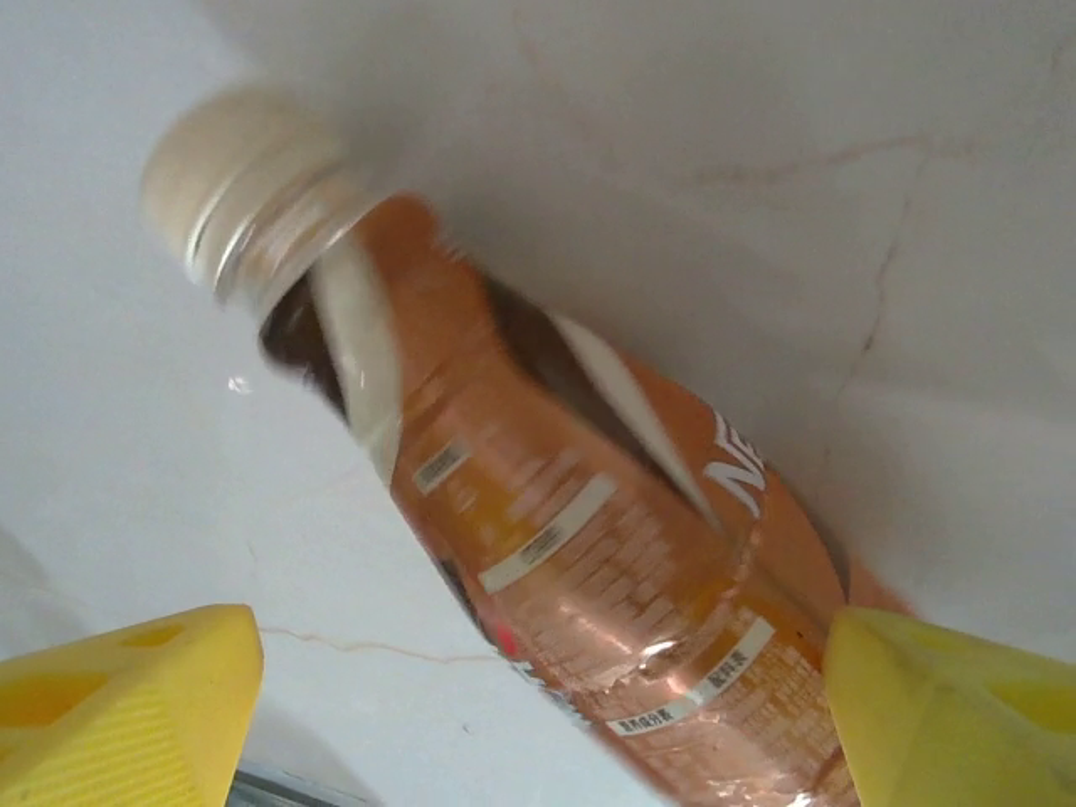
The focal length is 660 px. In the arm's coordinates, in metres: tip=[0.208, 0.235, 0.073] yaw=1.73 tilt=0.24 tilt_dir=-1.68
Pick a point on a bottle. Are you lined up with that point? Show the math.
Bottle: at (589, 555)
Where the gripper would land: (549, 625)
Gap right in the picture ≈ 0.005 m
Gap up in the picture ≈ 0.011 m
Picture right, in the arm's axes = (cos(yaw), sin(yaw)) = (cos(1.73), sin(1.73)) = (-0.159, 0.987)
Picture up, in the arm's axes = (-sin(yaw), cos(yaw)) = (-0.987, -0.159)
Move = gap right * picture right + gap up * picture up = 0.005 * (-0.159, 0.987) + 0.011 * (-0.987, -0.159) = (-0.012, 0.003) m
New position = tip + move = (0.208, 0.235) + (-0.012, 0.003) = (0.196, 0.238) m
Length of the move = sqrt((-0.012)^2 + 0.003^2) = 0.012 m
Lined up (within 0.02 m)? 0.012 < 0.02, so yes
